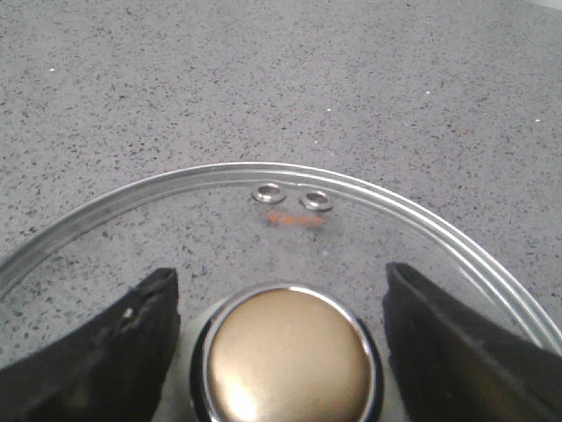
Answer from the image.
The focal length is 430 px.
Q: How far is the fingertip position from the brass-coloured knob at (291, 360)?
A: 0.012 meters
